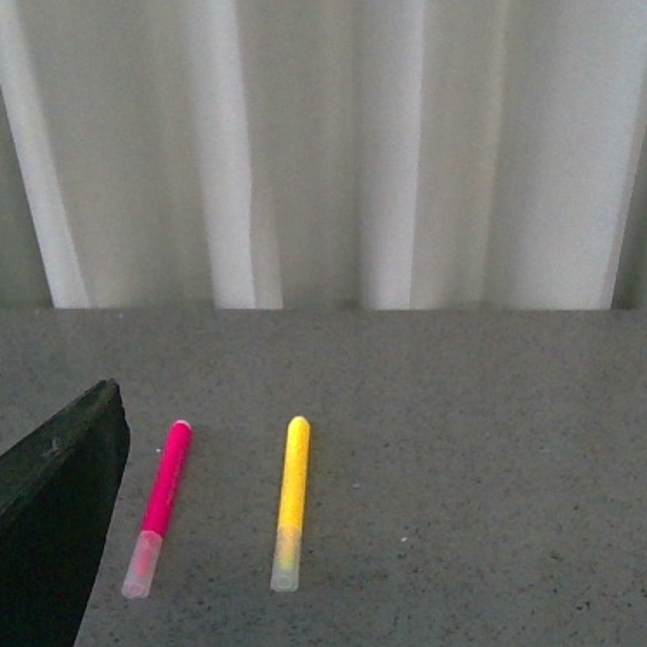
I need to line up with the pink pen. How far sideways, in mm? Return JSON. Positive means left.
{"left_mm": 124}
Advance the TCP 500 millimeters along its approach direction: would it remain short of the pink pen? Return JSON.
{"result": false}
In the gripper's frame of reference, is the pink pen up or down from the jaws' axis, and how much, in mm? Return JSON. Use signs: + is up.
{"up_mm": -290}
